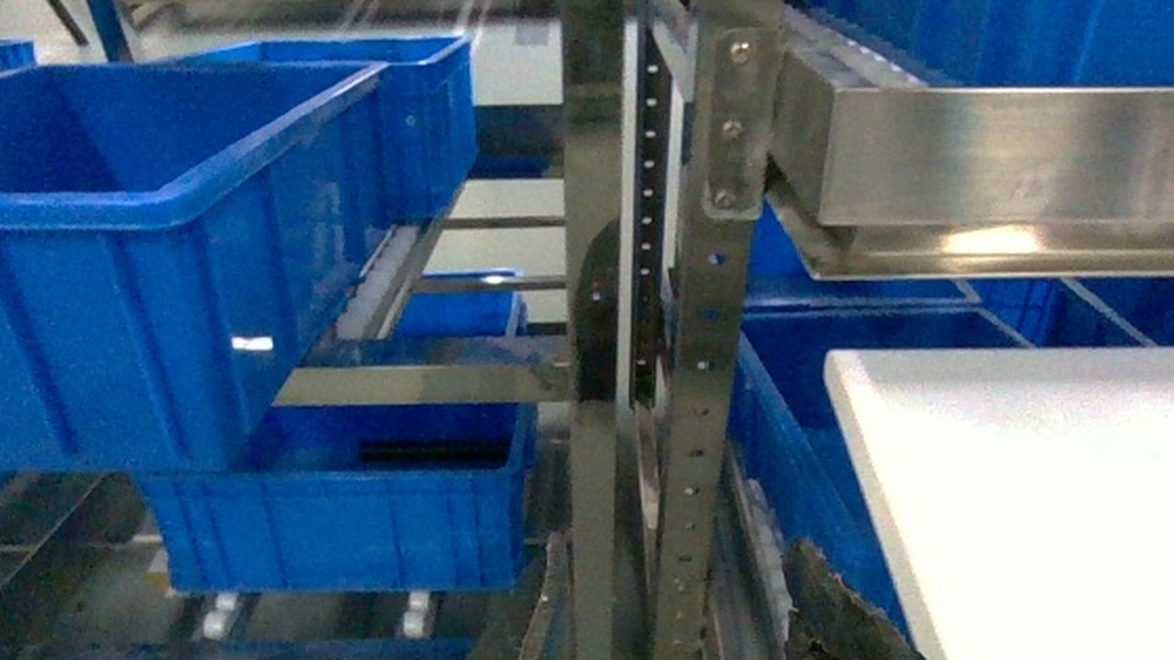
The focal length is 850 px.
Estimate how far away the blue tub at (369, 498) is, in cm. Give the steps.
Physical size ≈ 41.0 cm
Endpoints: (150, 500), (523, 497)
Size in pixels = sqrt((523 - 150)^2 + (500 - 497)^2) = 373 px
Depth = focal length * physical size / size in pixels = 850 * 41.0 / 373 = 93.4 cm
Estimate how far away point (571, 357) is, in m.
0.643
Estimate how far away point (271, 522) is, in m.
0.938
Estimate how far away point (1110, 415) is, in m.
0.511
